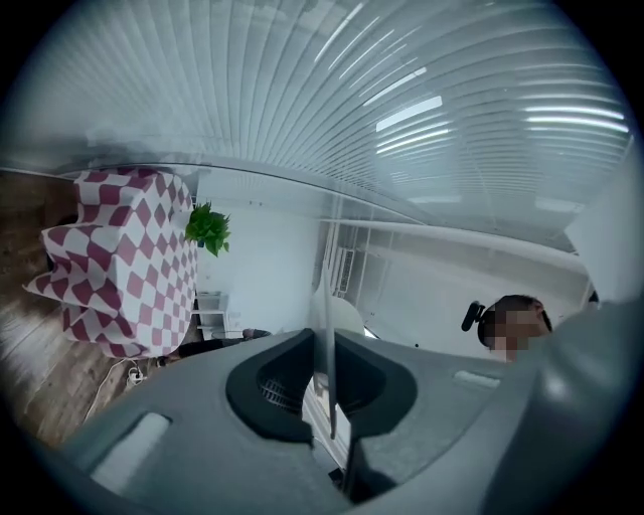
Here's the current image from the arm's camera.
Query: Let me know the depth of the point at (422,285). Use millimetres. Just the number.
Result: 2093
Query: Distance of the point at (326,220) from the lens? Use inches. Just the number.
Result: 122.3
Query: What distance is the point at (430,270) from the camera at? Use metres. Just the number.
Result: 1.997
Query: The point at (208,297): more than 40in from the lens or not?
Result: Yes.
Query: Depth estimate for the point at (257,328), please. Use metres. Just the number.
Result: 3.212
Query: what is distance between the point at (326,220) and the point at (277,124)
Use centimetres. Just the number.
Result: 292.9
